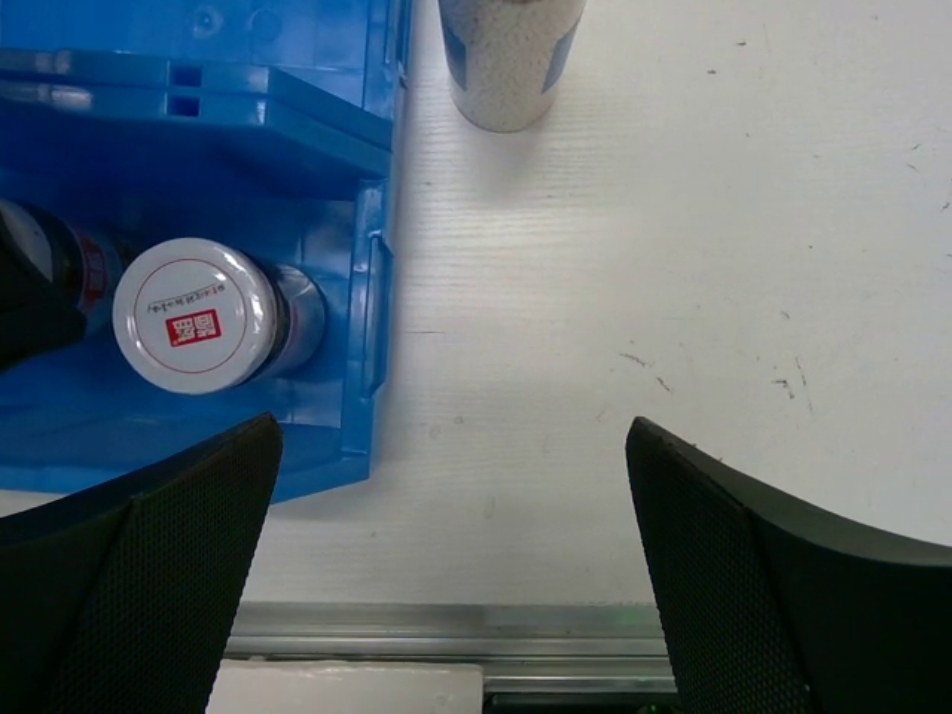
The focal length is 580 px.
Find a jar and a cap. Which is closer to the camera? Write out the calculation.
Jar: at (81, 261), depth ≈ 25.1 cm
Cap: at (194, 308), depth ≈ 22.5 cm
Depths: 22.5 < 25.1
Closer to the camera: cap
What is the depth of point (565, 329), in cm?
32.4
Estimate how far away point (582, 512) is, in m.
0.331
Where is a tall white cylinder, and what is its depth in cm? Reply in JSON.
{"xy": [507, 45], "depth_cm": 21.9}
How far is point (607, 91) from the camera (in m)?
0.315
